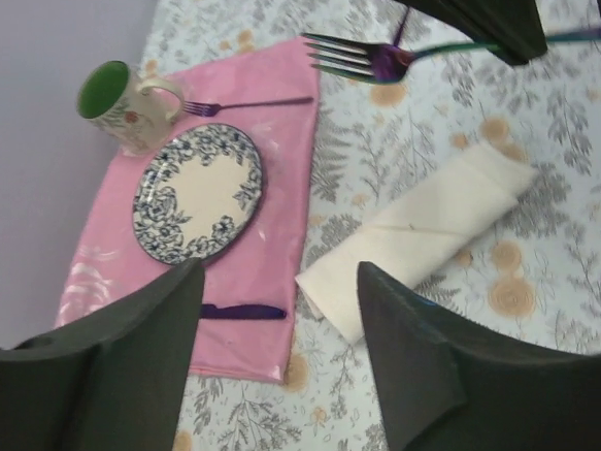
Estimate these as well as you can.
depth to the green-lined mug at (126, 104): 57.0 centimeters
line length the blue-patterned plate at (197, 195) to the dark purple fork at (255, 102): 16.4 centimeters
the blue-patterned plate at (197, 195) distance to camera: 57.6 centimeters
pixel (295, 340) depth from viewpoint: 46.0 centimeters
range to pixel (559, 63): 45.6 centimeters
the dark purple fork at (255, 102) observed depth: 60.2 centimeters
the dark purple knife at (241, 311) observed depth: 49.2 centimeters
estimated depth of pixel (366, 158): 50.6 centimeters
